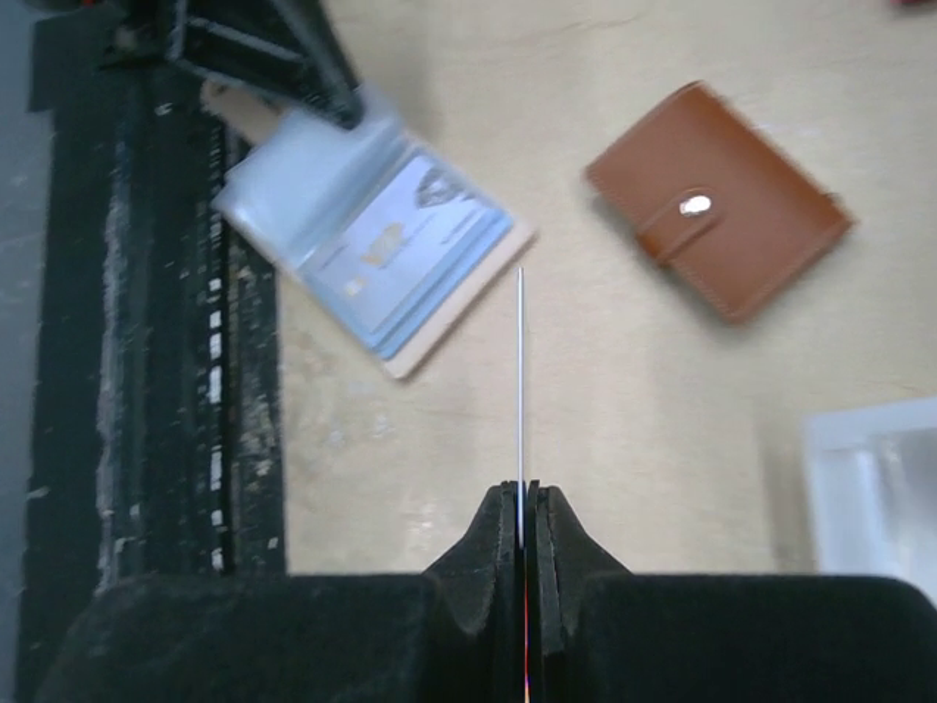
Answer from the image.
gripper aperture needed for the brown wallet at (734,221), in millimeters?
Close to 104 mm.
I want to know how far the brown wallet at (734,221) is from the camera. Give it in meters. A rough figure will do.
Approximately 0.29 m.
